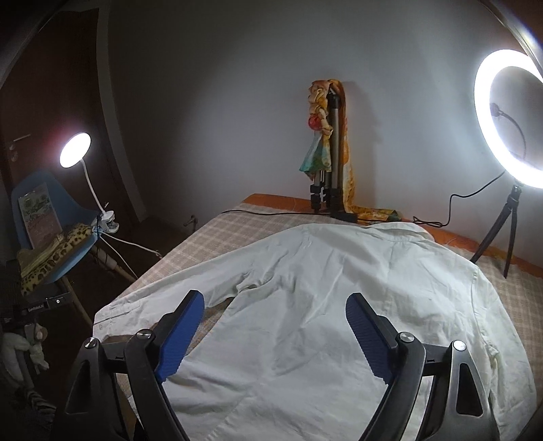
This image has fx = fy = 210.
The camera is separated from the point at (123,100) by 87.0 centimeters.
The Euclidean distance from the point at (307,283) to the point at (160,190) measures 116.0 centimeters.
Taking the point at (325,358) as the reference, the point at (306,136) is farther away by 27.6 centimeters.
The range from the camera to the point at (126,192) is 125.3 centimeters.
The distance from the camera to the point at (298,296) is 32.2 centimeters.
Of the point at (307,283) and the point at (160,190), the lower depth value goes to the point at (307,283).
